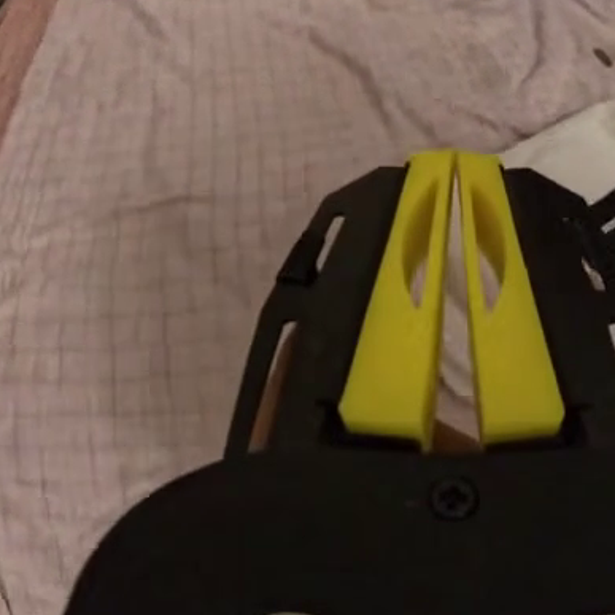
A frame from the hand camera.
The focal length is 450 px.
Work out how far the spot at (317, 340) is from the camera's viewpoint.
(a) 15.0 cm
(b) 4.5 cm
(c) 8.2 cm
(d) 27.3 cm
c

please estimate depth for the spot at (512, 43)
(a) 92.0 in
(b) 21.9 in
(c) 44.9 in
b

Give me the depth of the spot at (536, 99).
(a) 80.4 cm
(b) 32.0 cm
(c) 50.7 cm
c

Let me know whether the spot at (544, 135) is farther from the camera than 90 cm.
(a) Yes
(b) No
b

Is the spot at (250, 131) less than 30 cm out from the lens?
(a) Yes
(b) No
b

